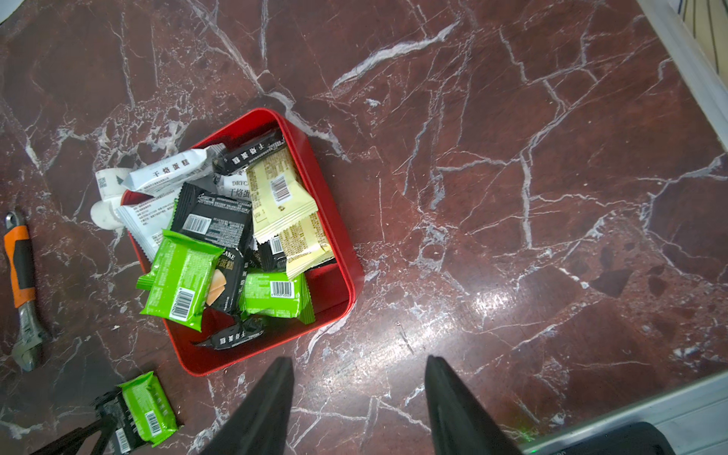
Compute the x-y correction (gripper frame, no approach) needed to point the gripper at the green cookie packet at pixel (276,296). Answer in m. left 0.079, down 0.081
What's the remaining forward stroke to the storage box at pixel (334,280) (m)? 0.155
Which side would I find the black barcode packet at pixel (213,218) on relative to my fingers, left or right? left
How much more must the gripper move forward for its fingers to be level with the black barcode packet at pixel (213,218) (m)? 0.154
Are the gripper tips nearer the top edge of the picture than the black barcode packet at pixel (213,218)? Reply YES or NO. NO
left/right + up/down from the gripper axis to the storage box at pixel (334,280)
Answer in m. left 0.026, down 0.083
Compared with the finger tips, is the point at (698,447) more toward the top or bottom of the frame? bottom
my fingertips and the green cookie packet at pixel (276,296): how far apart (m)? 0.171
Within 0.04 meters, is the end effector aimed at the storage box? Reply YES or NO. NO
